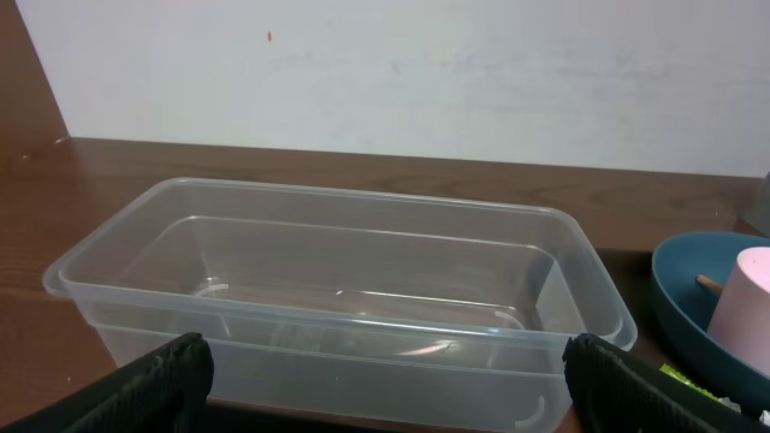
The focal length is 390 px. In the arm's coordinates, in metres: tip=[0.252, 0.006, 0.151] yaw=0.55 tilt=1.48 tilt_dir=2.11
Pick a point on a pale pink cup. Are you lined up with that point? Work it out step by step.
Pale pink cup: at (739, 326)
Where the gripper would land if lowered vertically: below the picture
Error right in the picture ~ 0.239 m
Error up in the picture ~ 0.116 m
Picture right, in the arm's axes = (cos(yaw), sin(yaw)) = (cos(0.55), sin(0.55)) = (0.853, 0.523)
Picture up, in the arm's axes = (-sin(yaw), cos(yaw)) = (-0.523, 0.853)
Move = error right * picture right + error up * picture up = 0.239 * (0.853, 0.523) + 0.116 * (-0.523, 0.853) = (0.143, 0.224) m
Goal = tip + move = (0.252, 0.006) + (0.143, 0.224) = (0.395, 0.230) m
Distance to move = sqrt(0.143**2 + 0.224**2) = 0.266 m
Lined up (within 0.02 m)? 0.266 >= 0.02, so no
